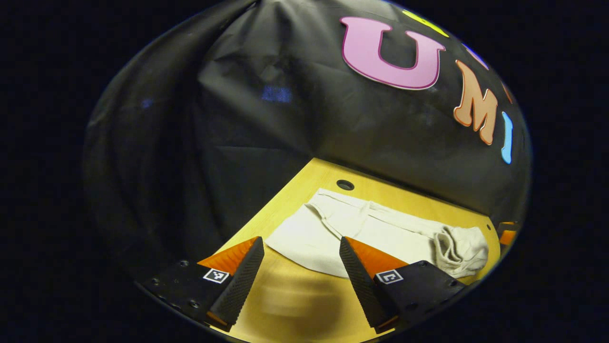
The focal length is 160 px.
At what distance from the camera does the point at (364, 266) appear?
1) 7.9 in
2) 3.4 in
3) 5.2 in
2
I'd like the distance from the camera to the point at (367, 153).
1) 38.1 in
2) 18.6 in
2
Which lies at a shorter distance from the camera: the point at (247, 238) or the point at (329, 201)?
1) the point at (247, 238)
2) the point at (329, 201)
1
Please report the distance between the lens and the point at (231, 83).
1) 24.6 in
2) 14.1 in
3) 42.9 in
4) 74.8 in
2
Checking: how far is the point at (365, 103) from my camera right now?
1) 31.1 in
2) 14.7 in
2
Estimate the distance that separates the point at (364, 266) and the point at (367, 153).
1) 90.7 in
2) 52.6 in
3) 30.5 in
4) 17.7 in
4
